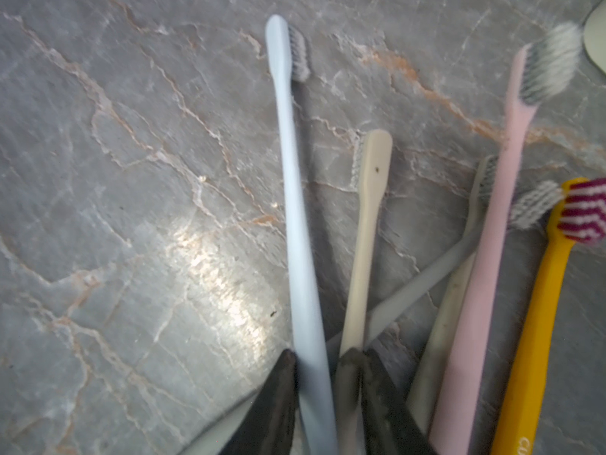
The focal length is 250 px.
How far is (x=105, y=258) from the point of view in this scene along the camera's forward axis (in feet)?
0.39

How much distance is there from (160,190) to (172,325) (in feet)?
0.18

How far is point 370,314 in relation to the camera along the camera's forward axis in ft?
0.34

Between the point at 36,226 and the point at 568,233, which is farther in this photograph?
the point at 36,226

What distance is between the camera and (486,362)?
0.10 meters

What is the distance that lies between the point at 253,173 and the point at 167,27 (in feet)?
0.25

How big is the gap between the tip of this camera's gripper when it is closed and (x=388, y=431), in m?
0.04

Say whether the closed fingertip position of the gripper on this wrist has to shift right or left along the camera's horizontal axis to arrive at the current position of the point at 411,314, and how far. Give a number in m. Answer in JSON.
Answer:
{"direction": "right", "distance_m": 0.036}

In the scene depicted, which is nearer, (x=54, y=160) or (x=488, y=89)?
(x=488, y=89)

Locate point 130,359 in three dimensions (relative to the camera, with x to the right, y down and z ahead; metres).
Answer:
(-0.072, 0.052, 0.117)

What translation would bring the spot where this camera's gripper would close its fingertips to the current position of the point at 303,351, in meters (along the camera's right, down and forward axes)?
(-0.009, -0.008, -0.004)

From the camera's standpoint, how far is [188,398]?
11.3cm

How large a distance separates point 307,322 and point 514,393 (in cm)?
8.5

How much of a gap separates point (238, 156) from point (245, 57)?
0.04 metres

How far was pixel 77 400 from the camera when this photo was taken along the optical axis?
0.388ft

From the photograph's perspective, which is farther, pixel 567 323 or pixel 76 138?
pixel 76 138

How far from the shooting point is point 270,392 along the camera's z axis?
7.6cm

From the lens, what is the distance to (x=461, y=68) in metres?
0.11

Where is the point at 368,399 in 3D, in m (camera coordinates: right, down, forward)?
(0.021, 0.050, 0.079)

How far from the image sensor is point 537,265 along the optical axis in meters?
0.10

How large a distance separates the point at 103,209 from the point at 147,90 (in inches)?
2.10

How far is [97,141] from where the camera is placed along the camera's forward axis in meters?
0.12

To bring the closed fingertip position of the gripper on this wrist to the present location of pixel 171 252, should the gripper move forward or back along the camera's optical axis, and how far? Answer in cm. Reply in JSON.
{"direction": "forward", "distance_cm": 2.1}

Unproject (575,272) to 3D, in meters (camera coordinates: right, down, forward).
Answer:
(0.115, 0.018, 0.097)

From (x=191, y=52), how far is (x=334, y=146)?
0.08 meters
